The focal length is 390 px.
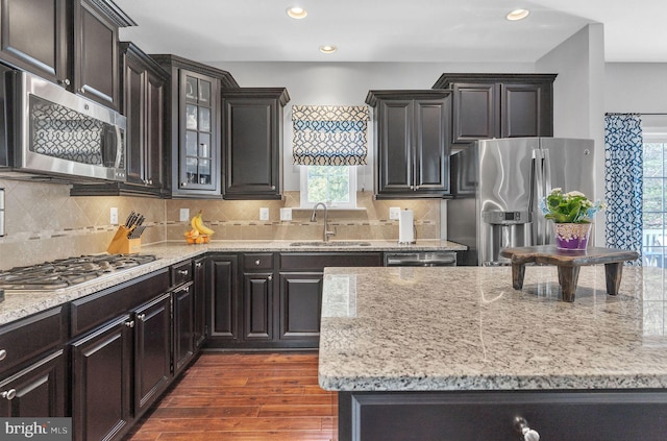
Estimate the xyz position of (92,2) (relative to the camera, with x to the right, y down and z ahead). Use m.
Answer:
(-1.30, -1.17, 2.12)

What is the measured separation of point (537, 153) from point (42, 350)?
3313 mm

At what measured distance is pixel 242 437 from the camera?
2.12 metres

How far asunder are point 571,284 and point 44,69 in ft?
7.56

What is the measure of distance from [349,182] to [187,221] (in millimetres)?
1680

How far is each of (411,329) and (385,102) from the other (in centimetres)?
303

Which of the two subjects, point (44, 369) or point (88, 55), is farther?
point (88, 55)

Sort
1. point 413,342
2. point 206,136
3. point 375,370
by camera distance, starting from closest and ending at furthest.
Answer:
point 375,370
point 413,342
point 206,136

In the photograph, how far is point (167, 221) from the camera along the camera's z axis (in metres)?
3.91

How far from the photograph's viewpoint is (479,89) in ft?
12.1

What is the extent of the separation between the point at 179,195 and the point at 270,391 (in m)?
1.73

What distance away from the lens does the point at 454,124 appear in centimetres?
369

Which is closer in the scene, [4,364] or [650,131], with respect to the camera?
[4,364]

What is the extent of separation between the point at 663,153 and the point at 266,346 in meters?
4.47

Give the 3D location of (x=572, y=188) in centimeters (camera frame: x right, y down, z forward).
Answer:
(190, -26, 312)

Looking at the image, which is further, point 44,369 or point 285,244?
point 285,244

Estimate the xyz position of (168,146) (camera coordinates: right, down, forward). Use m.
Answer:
(-1.35, -0.60, 3.20)

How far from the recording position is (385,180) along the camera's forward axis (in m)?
3.67

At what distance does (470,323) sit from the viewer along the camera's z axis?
1.02 metres

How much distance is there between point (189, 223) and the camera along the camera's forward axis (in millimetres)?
3938

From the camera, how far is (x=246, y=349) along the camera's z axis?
3377mm

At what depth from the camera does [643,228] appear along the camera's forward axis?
4117mm

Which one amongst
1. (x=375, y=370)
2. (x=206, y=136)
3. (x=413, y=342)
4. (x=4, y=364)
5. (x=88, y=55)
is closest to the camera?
(x=375, y=370)
